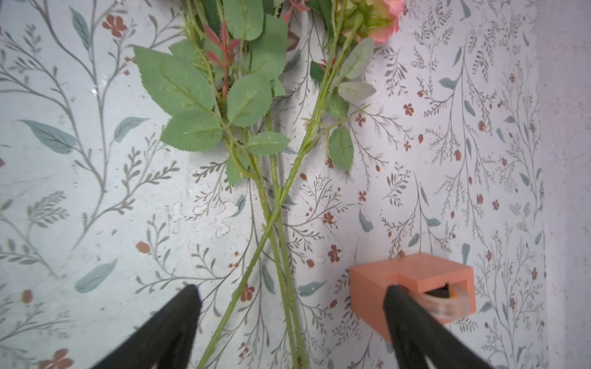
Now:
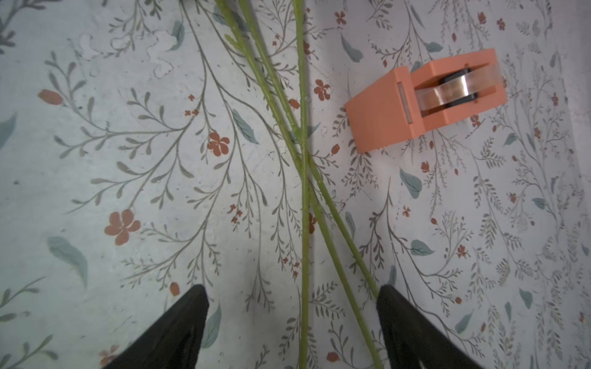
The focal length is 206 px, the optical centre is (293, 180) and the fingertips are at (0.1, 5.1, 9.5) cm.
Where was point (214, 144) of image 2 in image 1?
[242, 292]
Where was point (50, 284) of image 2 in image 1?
out of view
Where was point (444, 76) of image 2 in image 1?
[427, 291]
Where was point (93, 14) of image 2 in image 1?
[187, 188]
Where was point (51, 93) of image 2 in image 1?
[144, 244]
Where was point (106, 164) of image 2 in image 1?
[164, 299]
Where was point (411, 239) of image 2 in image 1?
out of view
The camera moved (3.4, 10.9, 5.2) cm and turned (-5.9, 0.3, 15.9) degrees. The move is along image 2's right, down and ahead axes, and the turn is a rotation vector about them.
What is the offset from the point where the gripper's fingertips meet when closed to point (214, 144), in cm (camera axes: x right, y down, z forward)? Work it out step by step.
In image 1: (242, 292)
Lens distortion: small, but non-square pixels can throw off triangulation
Estimated depth ≈ 14.7 cm
Right of the camera ≈ -5.7 cm
Down from the camera ≈ -2.4 cm
From the fingertips = (right, down, depth) − fingertips = (-5.7, -2.4, 14.7) − (0.1, 5.1, 9.5) = (-5.8, -7.5, 5.2) cm
Would closing now pinch that exact spot? no
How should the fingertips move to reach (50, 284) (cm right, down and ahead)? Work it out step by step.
In image 1: out of view, so can't triangulate
Estimated depth ≈ 11.5 cm
Right of the camera ≈ -13.6 cm
Down from the camera ≈ 5.4 cm
From the fingertips = (right, down, depth) − fingertips = (-13.6, 5.4, 11.5) − (0.1, 5.1, 9.5) = (-13.7, 0.3, 2.0) cm
Would closing now pinch that exact spot? no
